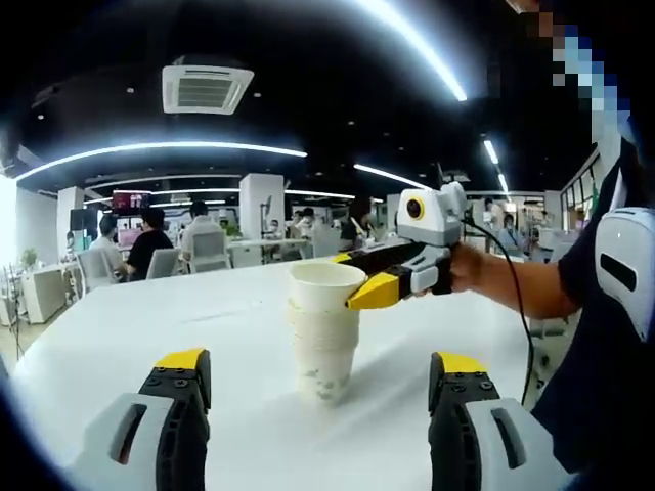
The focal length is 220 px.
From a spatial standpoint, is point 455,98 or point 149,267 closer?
point 149,267

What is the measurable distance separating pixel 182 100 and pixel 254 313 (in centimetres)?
267.6

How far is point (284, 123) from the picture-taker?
116.93 inches

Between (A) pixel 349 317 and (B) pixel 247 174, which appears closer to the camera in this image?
(A) pixel 349 317

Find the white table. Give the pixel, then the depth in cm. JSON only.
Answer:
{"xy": [154, 327], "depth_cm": 36.0}

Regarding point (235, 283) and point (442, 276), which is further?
point (235, 283)

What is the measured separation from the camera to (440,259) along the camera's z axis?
209mm

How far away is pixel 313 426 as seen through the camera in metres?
0.175

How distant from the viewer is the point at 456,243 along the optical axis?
0.235 m

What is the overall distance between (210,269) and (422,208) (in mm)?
2514

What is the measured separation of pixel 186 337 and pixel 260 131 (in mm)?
3715

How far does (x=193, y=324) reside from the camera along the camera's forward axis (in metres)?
0.405

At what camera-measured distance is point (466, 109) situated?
2.095 metres

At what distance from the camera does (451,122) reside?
255.0 cm

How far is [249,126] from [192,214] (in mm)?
1799

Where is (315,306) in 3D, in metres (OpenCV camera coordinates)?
(-0.007, 0.041, 0.176)

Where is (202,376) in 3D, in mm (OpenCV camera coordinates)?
(-60, 59, 82)

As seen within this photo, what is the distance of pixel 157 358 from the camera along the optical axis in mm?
257
